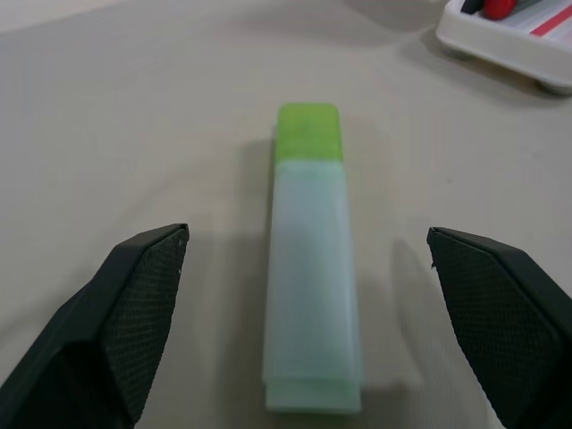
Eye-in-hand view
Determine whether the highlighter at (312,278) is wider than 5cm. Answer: Nope
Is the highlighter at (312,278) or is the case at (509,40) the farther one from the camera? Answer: My answer is the case.
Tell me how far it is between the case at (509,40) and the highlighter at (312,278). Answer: I get 16.2cm.
